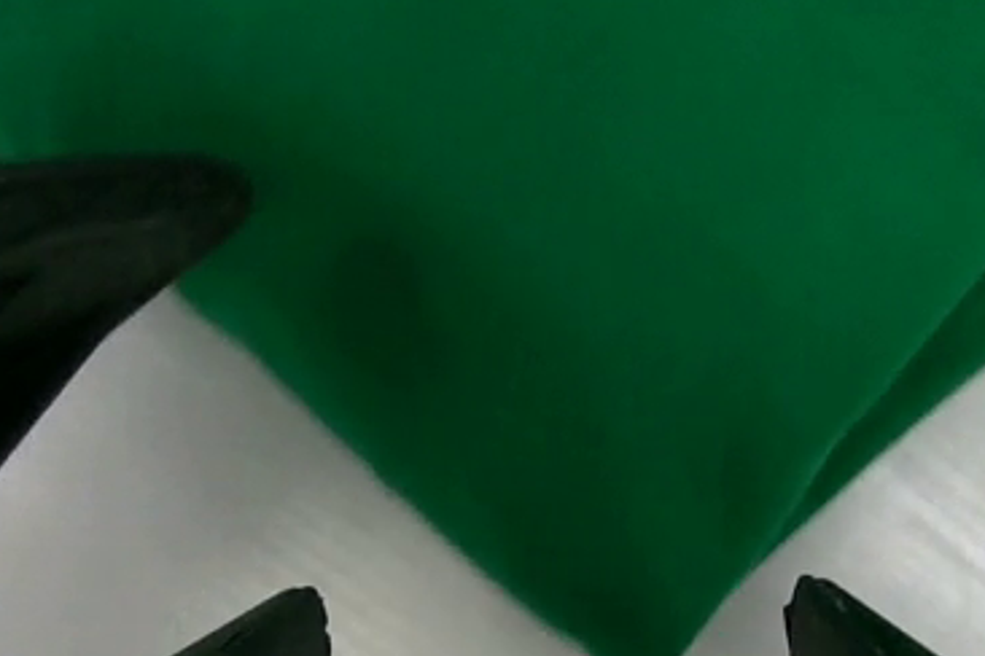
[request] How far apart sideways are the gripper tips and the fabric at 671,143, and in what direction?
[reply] right 18 millimeters
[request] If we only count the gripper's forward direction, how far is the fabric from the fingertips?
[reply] 65 millimeters
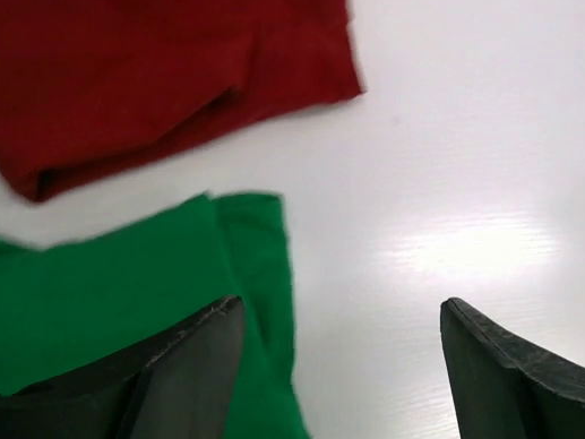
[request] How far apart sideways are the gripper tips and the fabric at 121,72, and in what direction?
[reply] left 139 millimeters
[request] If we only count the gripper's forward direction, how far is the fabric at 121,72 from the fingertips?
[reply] 174 millimeters
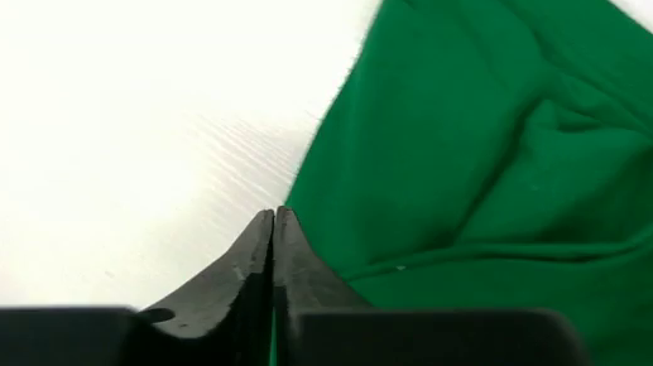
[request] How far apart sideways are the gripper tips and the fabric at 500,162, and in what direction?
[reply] right 79 millimeters
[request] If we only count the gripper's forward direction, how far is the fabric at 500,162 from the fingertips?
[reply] 31 millimeters
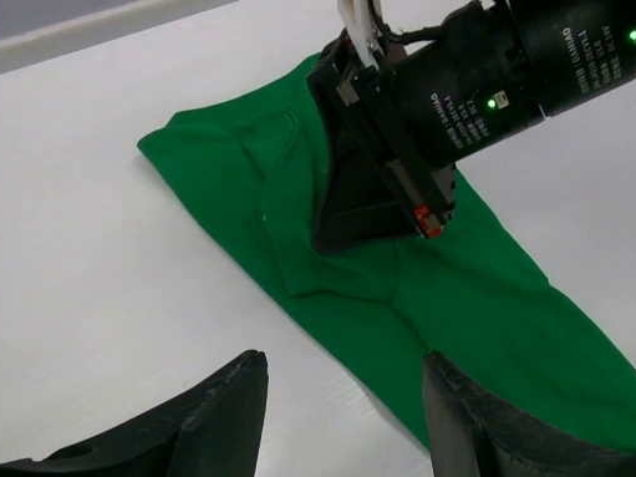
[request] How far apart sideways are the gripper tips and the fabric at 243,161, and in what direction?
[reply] left 86 millimeters
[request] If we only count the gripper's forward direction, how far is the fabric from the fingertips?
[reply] 239 millimeters
